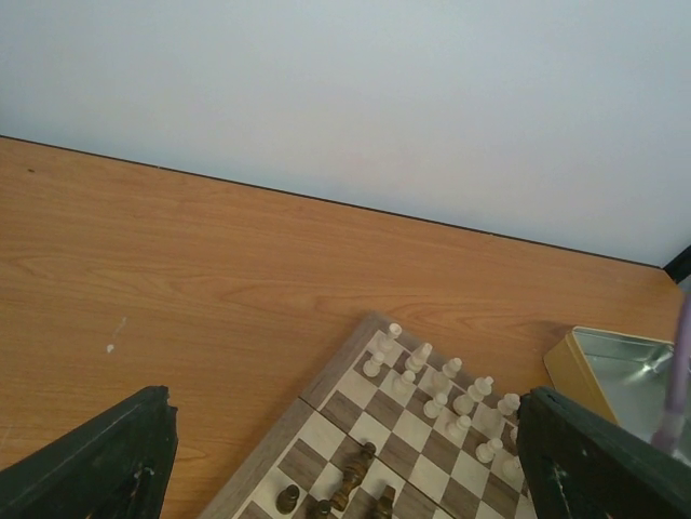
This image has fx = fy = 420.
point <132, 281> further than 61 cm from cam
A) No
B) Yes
A) No

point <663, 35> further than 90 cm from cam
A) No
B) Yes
A) No

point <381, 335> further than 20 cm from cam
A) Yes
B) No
A) Yes

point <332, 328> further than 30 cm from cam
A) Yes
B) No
A) Yes

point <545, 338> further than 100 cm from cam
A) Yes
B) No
B) No

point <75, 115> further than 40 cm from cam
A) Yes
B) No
A) Yes

